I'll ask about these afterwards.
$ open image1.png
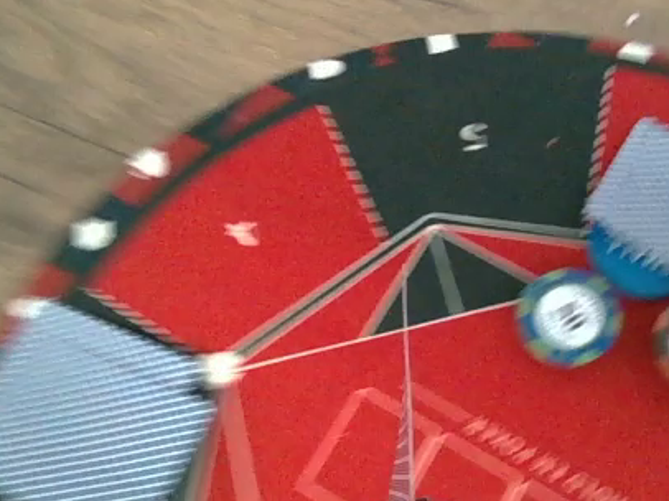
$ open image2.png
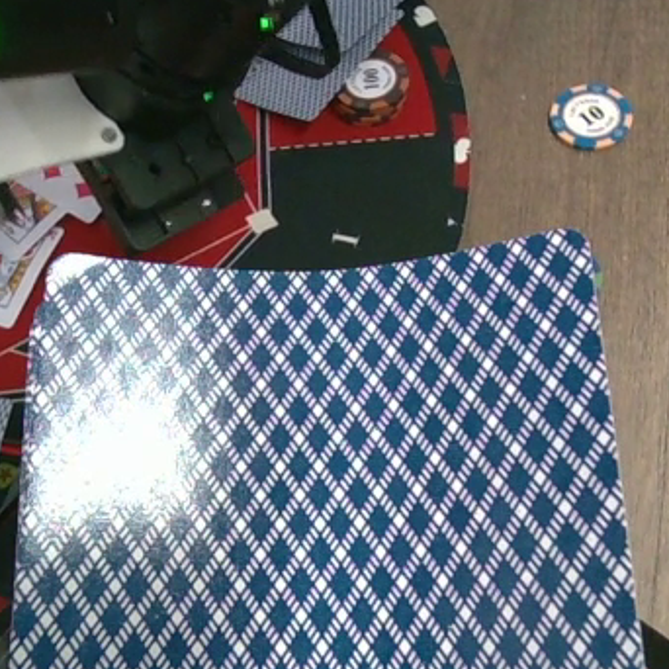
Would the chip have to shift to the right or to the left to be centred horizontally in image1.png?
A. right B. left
B
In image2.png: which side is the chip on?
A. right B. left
A
